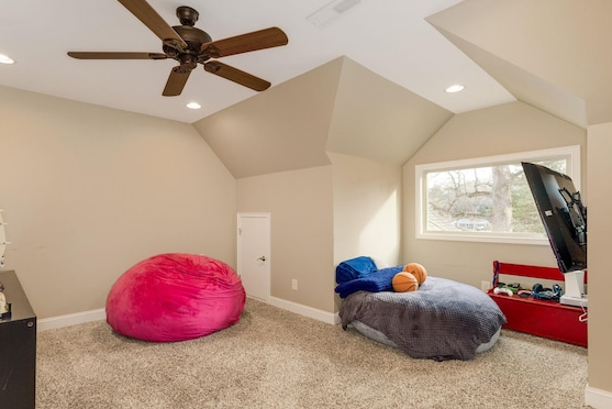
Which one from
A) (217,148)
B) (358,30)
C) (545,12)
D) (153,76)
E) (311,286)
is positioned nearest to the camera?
(545,12)

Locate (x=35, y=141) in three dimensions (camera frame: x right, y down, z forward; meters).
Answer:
(-2.86, -0.67, 3.32)

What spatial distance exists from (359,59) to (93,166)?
316cm

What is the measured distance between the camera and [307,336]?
3.22 m

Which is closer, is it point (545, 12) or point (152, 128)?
point (545, 12)

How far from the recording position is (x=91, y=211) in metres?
3.65

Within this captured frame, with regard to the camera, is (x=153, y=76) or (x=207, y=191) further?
(x=207, y=191)

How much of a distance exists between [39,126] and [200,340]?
2.82 meters

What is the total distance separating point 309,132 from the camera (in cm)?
353

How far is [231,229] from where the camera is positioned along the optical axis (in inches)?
194

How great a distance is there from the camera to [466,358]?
2697mm

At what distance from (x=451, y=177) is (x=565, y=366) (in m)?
2.49

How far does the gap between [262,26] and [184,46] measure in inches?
25.4

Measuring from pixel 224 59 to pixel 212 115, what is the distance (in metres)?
1.47

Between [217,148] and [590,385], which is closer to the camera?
[590,385]

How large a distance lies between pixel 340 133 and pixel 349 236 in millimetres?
1209

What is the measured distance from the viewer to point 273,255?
14.3ft

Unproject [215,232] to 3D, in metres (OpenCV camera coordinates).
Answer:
(-1.35, 0.42, 4.74)

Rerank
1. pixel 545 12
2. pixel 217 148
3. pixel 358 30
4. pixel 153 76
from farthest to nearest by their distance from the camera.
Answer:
pixel 217 148 → pixel 153 76 → pixel 358 30 → pixel 545 12

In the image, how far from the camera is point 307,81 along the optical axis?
302cm

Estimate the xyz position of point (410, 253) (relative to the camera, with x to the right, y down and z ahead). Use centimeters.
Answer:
(149, 71, 468)

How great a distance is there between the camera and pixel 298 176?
4.05m

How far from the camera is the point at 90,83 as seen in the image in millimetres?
3119
